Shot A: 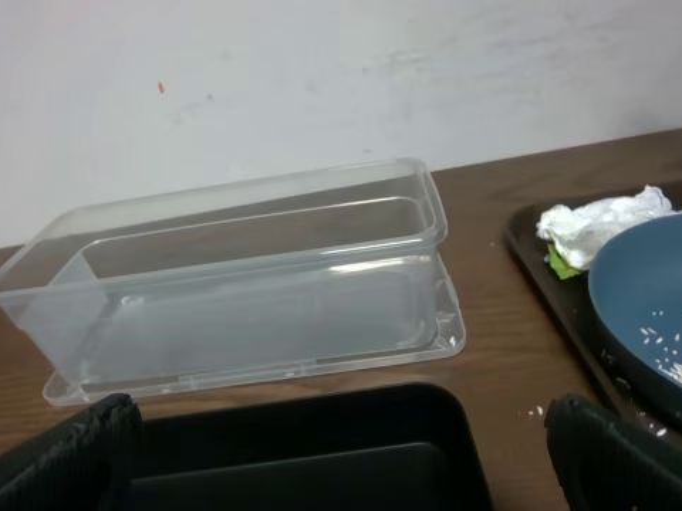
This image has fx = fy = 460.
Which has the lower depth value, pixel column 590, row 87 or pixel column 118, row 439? Pixel column 118, row 439.
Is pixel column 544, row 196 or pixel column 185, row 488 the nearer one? Pixel column 185, row 488.
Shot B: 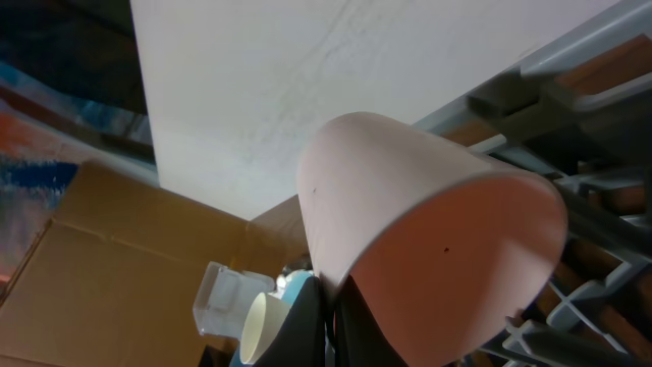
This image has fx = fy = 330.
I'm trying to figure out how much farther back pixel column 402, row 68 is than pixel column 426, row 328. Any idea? Roughly 19.8 cm.
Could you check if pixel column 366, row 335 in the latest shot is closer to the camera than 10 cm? Yes.
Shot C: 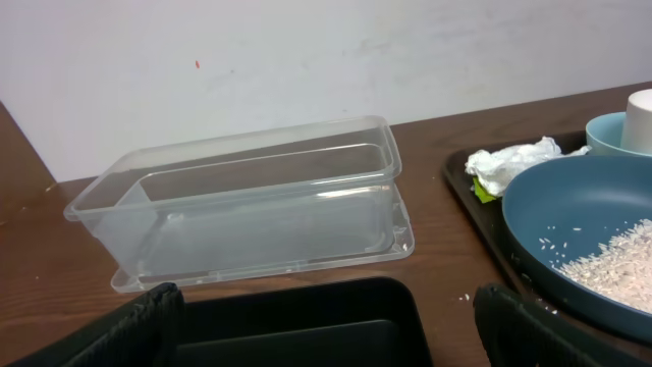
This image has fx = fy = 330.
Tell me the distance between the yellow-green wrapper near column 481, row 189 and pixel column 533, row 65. Roughly 33.6 cm.
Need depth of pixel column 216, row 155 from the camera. Roughly 40.2 cm.
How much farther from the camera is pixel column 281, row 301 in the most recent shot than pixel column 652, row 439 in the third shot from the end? 19.2 cm.
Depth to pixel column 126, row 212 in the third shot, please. Roughly 29.5 cm.
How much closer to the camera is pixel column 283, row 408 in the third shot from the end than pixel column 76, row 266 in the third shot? 14.2 cm.
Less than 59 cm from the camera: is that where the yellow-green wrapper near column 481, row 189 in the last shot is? Yes.
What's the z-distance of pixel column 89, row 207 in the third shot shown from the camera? Roughly 32.0 cm.
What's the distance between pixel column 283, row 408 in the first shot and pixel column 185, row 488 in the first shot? Roughly 7.9 cm.
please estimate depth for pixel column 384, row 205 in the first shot Roughly 39.0 cm.
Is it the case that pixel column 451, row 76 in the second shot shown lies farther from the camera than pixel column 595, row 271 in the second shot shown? Yes.
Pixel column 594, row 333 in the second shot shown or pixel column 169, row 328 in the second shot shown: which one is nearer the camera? Pixel column 594, row 333 in the second shot shown.
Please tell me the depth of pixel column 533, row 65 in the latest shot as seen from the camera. Roughly 56.9 cm.
